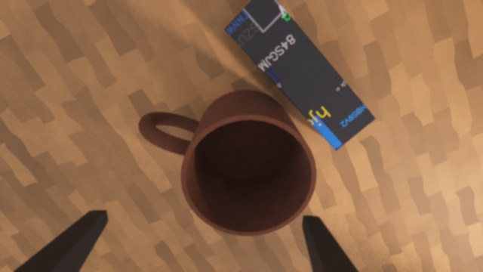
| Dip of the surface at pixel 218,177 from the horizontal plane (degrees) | 90 |
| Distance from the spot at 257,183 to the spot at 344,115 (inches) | 3.5 |
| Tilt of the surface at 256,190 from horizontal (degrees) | 90 |
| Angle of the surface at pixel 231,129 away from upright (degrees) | 90 |
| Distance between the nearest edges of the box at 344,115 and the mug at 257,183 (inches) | 0.3 |
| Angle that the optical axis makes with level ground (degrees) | 70 |
